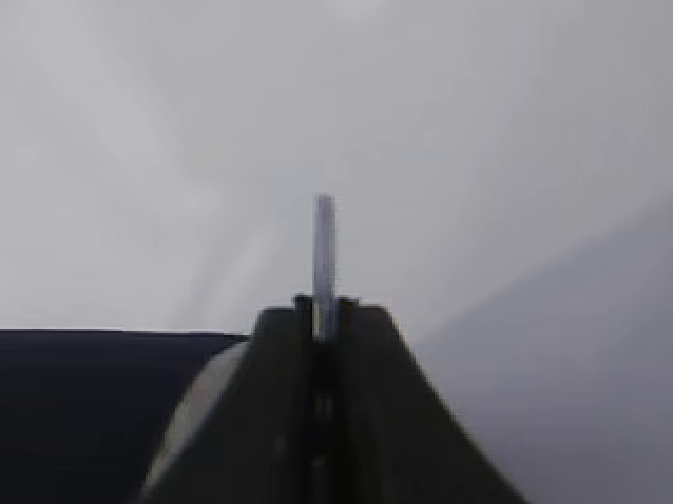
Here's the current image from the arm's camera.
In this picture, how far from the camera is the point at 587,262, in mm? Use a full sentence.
Along the camera's viewing axis, the point at 587,262 is 342 millimeters out.

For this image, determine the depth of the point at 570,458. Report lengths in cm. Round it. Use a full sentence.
In this image, the depth of the point at 570,458 is roughly 32 centimeters.

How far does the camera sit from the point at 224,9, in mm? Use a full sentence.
Looking through the camera, the point at 224,9 is about 451 millimeters away.

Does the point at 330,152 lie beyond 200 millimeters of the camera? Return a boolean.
true

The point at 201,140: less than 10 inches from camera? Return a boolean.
false

